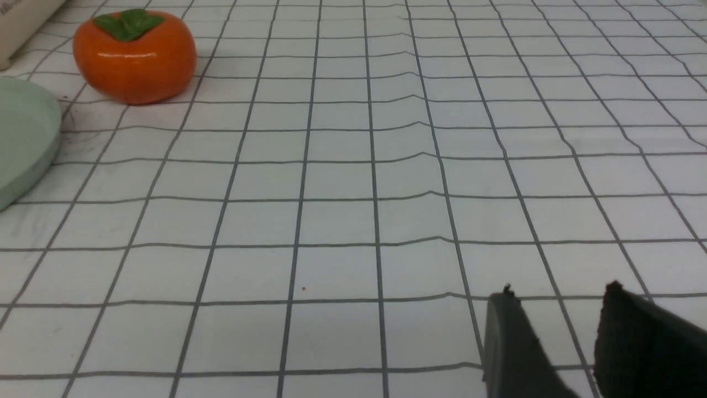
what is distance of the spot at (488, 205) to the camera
32.5 cm

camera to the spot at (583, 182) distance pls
34.1 cm

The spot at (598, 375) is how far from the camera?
11.1 cm

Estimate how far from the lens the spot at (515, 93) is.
42.6 cm

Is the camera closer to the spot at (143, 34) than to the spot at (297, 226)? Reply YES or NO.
NO

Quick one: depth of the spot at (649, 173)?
34.7 cm

